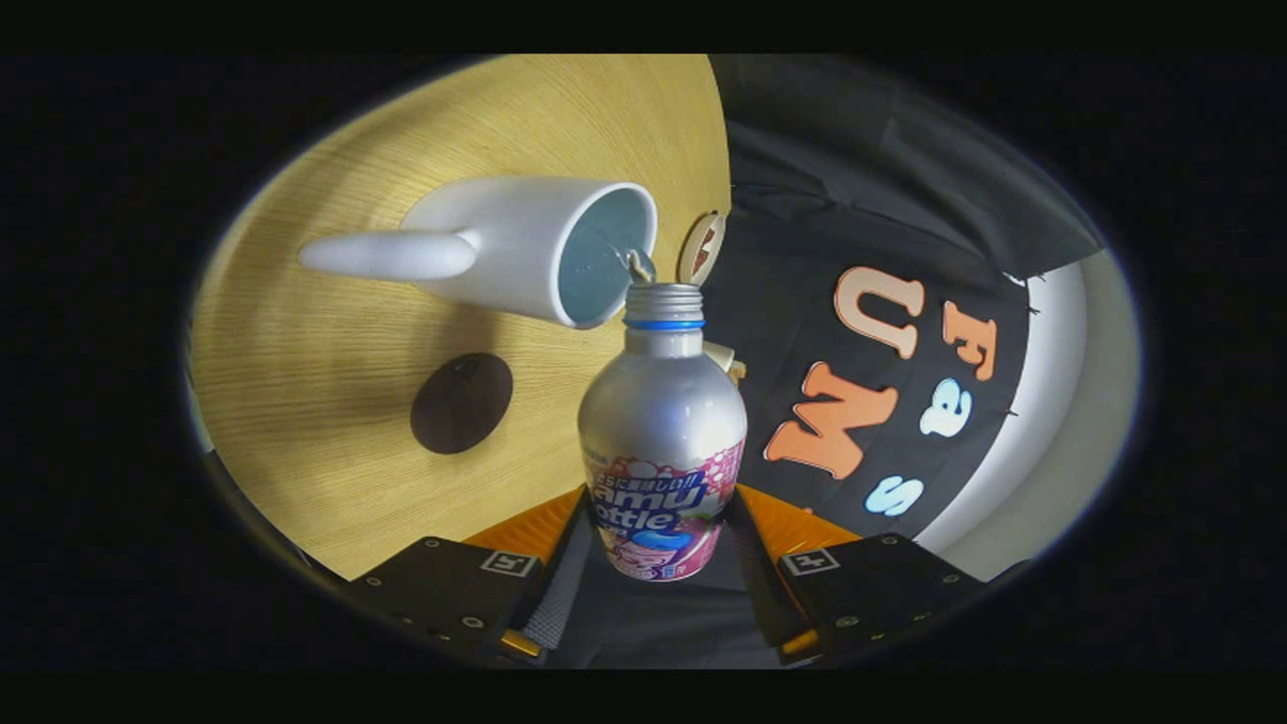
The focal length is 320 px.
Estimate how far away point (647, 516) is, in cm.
11.2
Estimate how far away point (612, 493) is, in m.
0.11
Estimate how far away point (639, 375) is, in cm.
10.7
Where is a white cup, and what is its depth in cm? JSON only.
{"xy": [547, 269], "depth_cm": 9.0}
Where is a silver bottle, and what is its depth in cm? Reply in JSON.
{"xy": [664, 410], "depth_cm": 10.1}
